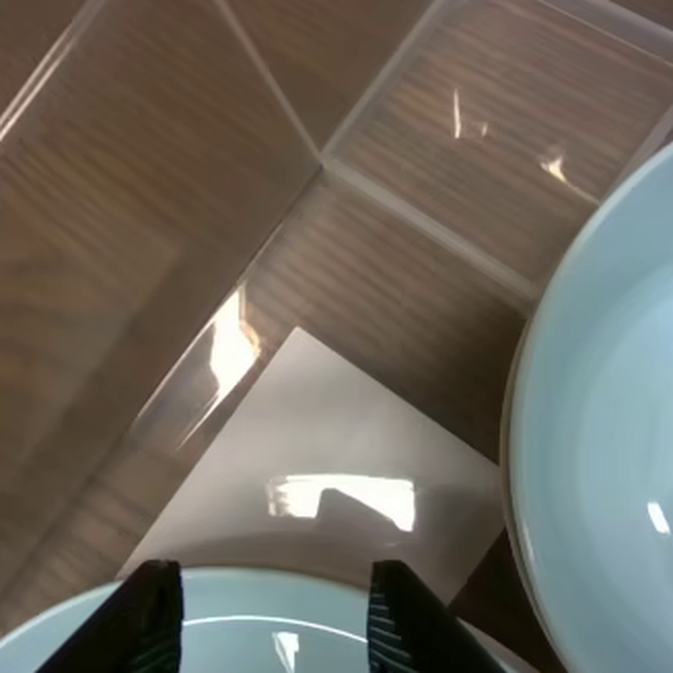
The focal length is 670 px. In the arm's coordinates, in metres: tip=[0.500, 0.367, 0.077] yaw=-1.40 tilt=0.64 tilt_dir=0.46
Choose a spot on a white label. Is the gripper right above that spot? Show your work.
White label: at (311, 435)
Where the gripper would land: (329, 548)
Error right in the picture ≈ -0.004 m
Error up in the picture ≈ 0.029 m
Picture right, in the arm's axes = (cos(yaw), sin(yaw)) = (cos(-1.40), sin(-1.40)) = (0.170, -0.985)
Picture up, in the arm's axes = (-sin(yaw), cos(yaw)) = (0.985, 0.170)
Move = error right × picture right + error up × picture up = -0.004 × (0.170, -0.985) + 0.029 × (0.985, 0.170) = (0.028, 0.009) m
Target = tip + move = (0.500, 0.367) + (0.028, 0.009) = (0.528, 0.376) m
Distance to move = √(0.028² + 0.009²) = 0.029 m
Lined up (within 0.02 m)? 0.029 ≥ 0.02, so no
